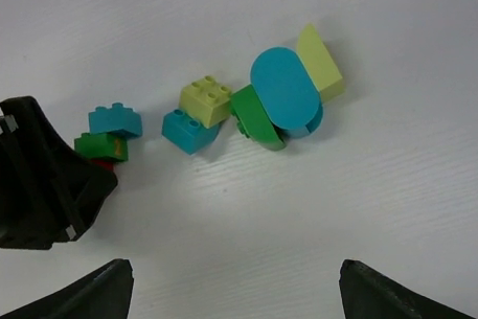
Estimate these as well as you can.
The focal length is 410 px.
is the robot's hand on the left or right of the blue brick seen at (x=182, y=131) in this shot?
right
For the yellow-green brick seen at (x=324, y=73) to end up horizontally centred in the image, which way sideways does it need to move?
left
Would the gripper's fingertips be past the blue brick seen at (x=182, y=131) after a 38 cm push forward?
yep
